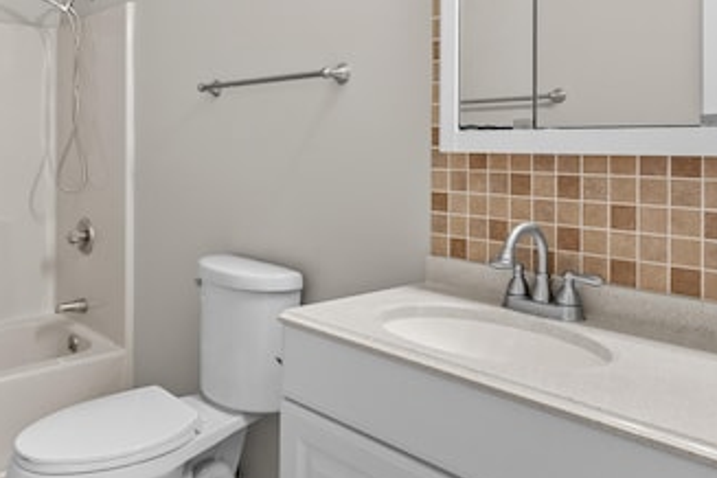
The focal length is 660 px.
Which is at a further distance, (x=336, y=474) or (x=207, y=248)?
(x=207, y=248)

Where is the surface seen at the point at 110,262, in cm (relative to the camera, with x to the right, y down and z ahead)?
(-100, 9, 259)

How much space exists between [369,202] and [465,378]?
2.43 feet

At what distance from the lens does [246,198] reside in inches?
79.9

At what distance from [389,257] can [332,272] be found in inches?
8.2

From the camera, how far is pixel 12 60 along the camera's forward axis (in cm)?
274

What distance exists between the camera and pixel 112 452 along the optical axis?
5.05 feet

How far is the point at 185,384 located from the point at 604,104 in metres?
1.65

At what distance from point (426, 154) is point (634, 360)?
25.3 inches

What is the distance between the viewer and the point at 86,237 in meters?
2.71

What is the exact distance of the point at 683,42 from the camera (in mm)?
1185

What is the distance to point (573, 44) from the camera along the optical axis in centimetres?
132

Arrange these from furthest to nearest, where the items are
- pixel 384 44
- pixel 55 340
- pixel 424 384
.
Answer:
pixel 55 340 > pixel 384 44 > pixel 424 384

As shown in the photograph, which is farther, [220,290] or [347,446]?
[220,290]

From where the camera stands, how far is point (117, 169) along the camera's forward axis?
2.52 metres

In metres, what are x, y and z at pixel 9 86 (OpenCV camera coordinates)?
(-1.57, -0.68, 2.75)

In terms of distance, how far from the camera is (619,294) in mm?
1316

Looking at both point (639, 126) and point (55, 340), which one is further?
point (55, 340)

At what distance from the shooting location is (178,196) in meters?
2.29

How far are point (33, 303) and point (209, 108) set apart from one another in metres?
1.45

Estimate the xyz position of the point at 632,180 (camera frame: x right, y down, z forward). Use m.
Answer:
(0.49, -0.11, 1.29)

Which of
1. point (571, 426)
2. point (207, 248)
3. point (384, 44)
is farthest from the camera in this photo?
point (207, 248)

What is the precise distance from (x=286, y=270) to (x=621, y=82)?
98 centimetres
